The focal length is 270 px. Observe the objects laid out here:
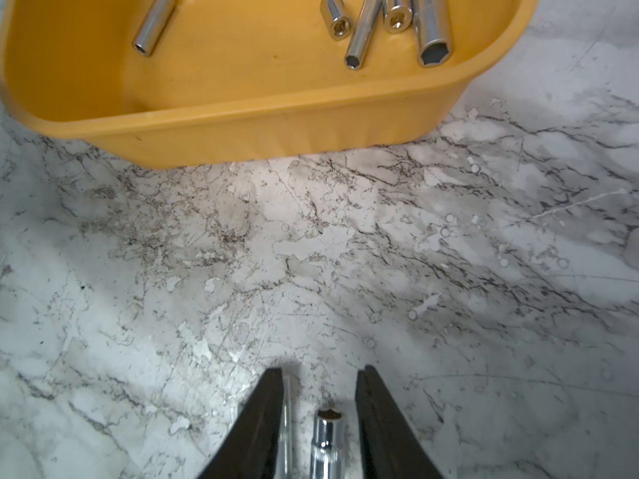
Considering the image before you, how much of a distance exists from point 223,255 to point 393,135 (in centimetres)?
11.8

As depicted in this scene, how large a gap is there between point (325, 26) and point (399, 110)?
0.360 ft

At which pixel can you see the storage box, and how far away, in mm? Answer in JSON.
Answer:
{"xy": [236, 124], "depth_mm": 120}

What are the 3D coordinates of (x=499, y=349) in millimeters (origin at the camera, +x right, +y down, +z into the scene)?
(91, 52, 137)

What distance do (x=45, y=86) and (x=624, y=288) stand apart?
0.313 metres

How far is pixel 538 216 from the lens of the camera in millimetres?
146

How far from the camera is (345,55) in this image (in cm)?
16.7

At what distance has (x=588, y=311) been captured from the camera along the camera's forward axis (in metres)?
0.135

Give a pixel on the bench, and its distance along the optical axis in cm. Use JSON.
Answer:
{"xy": [153, 257], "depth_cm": 16.9}

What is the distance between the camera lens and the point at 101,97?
17.0cm

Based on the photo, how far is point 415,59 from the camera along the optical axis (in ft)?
0.555

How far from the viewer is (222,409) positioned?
148 mm

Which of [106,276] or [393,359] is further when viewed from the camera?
[106,276]

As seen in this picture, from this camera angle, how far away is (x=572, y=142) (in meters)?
0.151

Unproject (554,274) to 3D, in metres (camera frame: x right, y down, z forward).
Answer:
(0.123, 0.017, 0.140)

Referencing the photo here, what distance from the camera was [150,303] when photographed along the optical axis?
164mm

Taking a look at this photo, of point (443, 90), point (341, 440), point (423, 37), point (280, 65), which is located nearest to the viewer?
point (443, 90)

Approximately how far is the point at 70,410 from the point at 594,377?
0.280 metres

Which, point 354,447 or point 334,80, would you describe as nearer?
point 354,447
